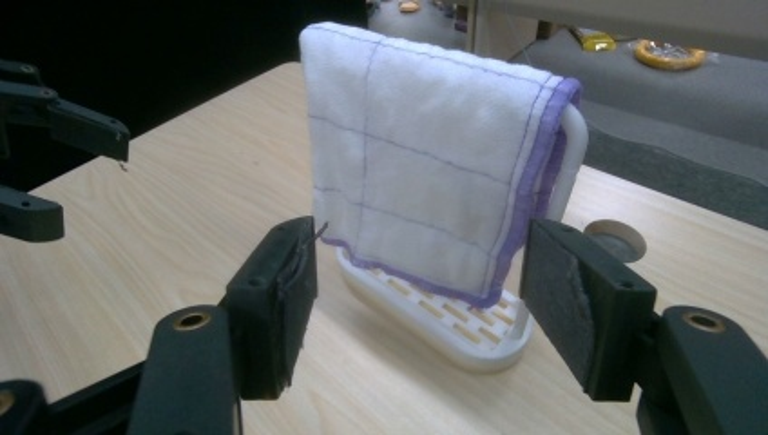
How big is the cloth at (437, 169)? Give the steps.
Real size ≈ 12.9 cm
Opposite edges: (310, 136), (548, 198)
Size in pixels = √((548 − 310)² + (198 − 136)²) = 246 px
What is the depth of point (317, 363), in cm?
28.7
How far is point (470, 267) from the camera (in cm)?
20.6
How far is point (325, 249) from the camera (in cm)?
36.1
